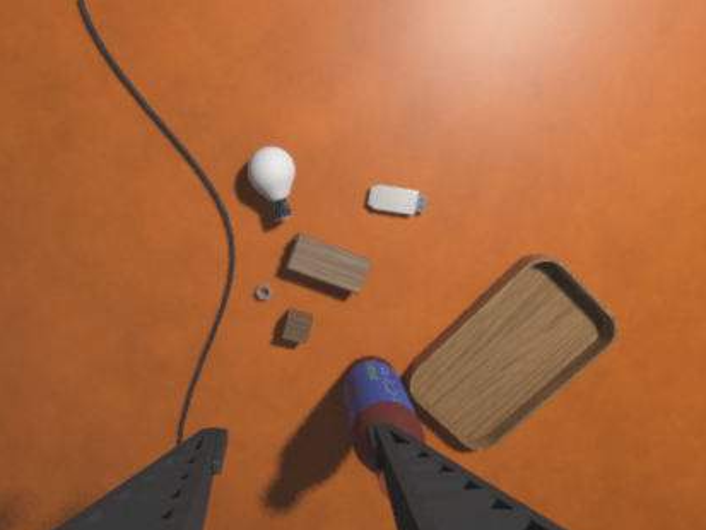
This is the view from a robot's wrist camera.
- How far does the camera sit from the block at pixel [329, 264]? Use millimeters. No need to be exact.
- 422 millimetres
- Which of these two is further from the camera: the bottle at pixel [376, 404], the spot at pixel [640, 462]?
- the spot at pixel [640, 462]
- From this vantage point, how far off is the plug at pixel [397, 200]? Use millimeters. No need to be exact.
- 433 millimetres
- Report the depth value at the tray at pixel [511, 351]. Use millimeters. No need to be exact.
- 475 millimetres
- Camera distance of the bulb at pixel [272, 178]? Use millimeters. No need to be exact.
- 390 millimetres
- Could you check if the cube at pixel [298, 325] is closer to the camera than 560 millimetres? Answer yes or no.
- yes
